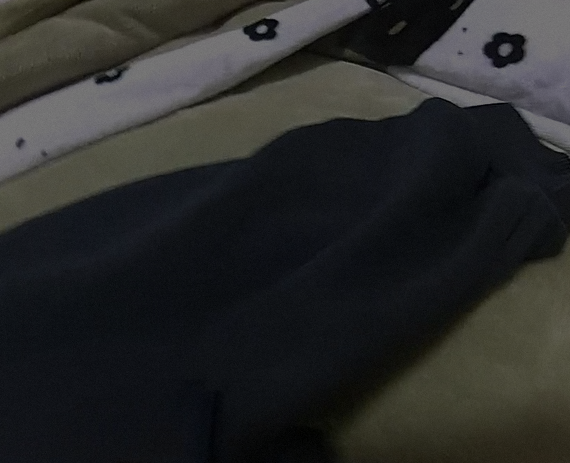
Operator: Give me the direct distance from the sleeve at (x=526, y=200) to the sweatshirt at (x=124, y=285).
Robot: ~14.7 cm
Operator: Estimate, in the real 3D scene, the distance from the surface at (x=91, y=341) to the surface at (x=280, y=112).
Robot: ~17.6 cm
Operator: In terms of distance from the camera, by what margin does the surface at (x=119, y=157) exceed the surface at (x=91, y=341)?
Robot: ~11.2 cm
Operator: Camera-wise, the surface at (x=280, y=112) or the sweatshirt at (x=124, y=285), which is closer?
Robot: The sweatshirt at (x=124, y=285)
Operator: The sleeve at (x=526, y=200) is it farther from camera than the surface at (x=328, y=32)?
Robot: Nope
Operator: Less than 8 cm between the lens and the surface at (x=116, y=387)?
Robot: Nope
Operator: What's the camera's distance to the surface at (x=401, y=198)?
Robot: ~14.4 cm
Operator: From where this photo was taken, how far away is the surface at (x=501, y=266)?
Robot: ~13.7 cm
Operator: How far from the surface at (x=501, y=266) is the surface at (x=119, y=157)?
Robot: ~20.2 cm
